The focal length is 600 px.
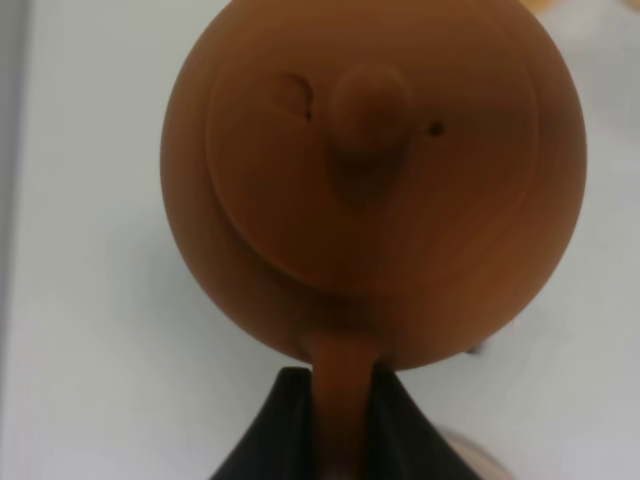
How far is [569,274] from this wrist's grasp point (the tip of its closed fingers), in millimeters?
139

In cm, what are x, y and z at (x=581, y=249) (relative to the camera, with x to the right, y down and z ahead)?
(9.5, 0.2, 22.8)

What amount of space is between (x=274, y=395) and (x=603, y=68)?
190 mm

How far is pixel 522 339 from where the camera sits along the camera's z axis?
235 mm

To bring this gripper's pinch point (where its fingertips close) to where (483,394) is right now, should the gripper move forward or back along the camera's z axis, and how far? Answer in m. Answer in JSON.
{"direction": "forward", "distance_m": 0.115}

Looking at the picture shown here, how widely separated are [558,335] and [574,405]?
26 mm

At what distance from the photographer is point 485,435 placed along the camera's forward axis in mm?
236

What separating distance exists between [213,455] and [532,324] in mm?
156

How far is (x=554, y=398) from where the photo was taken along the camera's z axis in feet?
0.744

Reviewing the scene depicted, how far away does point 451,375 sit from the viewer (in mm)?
244

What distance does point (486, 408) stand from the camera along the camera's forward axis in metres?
0.238

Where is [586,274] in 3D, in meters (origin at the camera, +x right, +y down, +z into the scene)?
(0.097, 0.012, 0.227)

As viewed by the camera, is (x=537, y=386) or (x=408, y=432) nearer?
(x=408, y=432)

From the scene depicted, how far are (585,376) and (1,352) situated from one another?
31.2 centimetres

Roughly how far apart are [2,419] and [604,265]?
0.327 meters

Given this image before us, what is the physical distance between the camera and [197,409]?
0.953 feet

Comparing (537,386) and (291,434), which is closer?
(291,434)

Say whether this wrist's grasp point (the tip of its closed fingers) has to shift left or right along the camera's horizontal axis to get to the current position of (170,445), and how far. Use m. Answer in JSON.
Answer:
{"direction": "left", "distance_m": 0.078}

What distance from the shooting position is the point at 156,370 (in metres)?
0.304

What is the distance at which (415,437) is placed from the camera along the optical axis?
3.62 inches

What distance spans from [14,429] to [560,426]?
0.291 metres

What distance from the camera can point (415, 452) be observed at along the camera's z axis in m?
0.088

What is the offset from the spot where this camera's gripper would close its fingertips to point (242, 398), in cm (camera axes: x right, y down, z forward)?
(-4.2, 4.2, 15.9)

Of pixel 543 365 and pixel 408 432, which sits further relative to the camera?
pixel 543 365

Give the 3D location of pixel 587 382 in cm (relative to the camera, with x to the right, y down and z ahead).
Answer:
(9.5, 5.1, 22.2)
